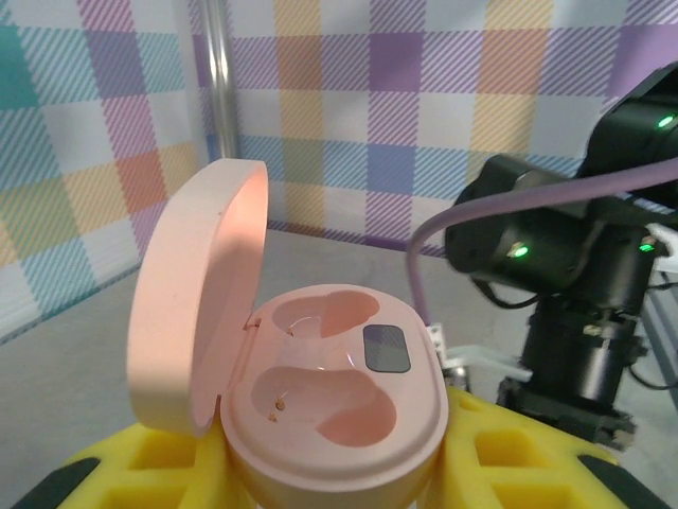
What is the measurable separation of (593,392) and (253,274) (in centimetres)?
22.8

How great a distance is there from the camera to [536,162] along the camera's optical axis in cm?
65.1

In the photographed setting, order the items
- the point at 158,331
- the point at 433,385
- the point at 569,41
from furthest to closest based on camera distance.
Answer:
the point at 569,41 → the point at 433,385 → the point at 158,331

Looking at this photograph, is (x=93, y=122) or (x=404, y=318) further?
(x=93, y=122)

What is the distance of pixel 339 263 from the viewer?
2.213ft

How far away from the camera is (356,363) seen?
0.249 feet

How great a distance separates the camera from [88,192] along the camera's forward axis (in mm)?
594

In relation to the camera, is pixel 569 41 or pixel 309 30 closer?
pixel 569 41

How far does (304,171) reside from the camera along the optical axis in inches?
32.31

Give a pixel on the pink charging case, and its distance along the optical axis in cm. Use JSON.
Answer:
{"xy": [334, 415], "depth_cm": 6.9}

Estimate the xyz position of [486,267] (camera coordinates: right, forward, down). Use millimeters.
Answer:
(82, 221, 6)

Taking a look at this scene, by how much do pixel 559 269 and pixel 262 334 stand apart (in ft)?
0.647

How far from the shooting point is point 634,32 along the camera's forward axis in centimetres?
54.2

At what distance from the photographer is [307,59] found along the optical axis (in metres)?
0.730

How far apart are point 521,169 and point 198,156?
2.295 ft

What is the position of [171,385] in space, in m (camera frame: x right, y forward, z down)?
(-0.021, 0.053, 0.017)

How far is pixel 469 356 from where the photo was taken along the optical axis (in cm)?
26.8

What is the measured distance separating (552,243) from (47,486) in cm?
22.9
